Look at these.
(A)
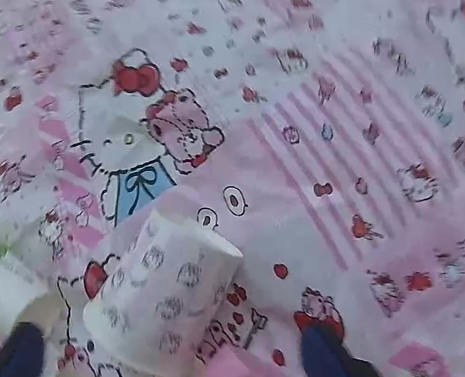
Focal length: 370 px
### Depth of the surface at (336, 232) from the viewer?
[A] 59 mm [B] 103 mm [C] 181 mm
C

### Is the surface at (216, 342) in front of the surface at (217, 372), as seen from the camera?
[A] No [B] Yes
A

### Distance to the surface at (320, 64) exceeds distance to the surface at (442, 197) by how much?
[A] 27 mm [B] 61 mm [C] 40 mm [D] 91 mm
C

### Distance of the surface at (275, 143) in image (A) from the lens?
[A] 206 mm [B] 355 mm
A

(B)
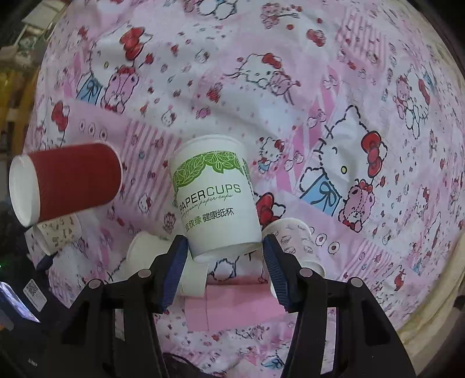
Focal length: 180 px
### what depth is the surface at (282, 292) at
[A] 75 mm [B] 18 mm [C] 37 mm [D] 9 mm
A

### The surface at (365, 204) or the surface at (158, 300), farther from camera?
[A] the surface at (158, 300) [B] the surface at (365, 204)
B

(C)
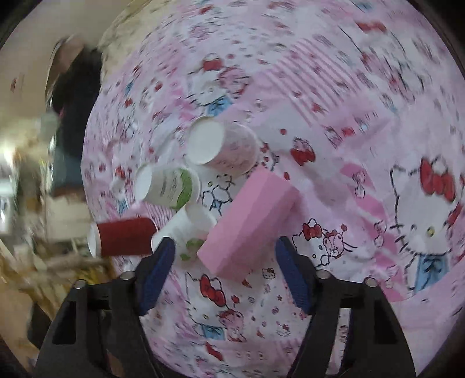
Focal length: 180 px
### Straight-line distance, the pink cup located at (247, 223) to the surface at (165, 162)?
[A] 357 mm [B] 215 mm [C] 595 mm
B

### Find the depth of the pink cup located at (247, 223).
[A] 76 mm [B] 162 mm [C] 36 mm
B

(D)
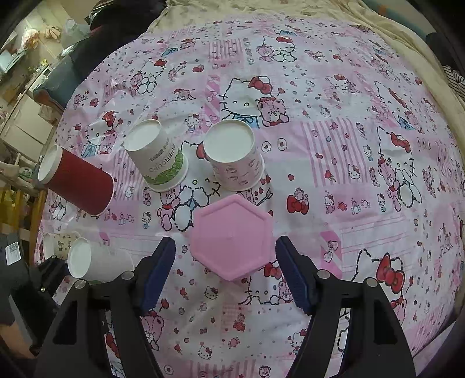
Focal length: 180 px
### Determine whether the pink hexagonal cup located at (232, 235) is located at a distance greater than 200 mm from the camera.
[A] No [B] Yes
A

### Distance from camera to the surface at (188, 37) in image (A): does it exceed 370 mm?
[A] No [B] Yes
A

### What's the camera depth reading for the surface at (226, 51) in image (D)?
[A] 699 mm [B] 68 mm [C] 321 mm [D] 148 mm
C

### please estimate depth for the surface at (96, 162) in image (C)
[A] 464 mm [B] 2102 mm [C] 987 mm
A

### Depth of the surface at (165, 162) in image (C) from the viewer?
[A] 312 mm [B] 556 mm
A

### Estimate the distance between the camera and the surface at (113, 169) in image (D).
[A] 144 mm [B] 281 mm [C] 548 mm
B

